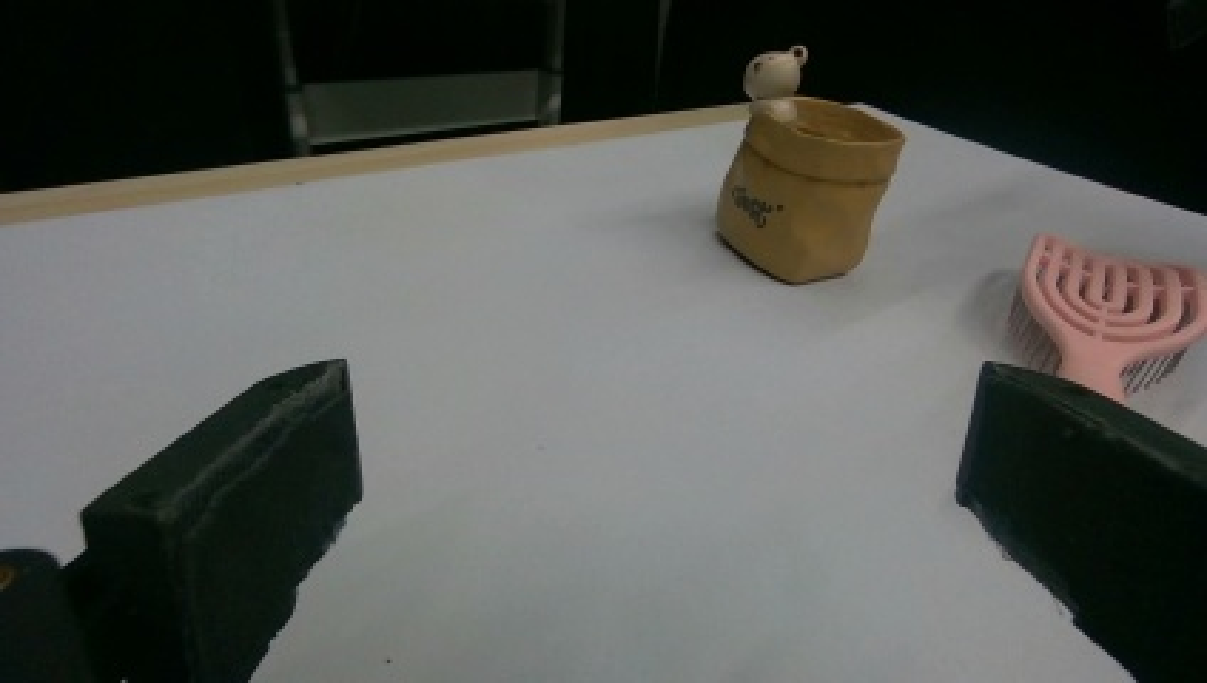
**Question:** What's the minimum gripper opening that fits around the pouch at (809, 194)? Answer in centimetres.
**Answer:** I'd put it at 7.5 cm.

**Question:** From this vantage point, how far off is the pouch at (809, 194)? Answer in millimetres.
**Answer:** It's roughly 299 mm from the lens.

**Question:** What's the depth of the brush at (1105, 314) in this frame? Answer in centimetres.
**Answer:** It's roughly 27.5 cm from the lens.

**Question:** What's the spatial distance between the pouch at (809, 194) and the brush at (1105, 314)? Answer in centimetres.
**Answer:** That's roughly 14.1 cm.

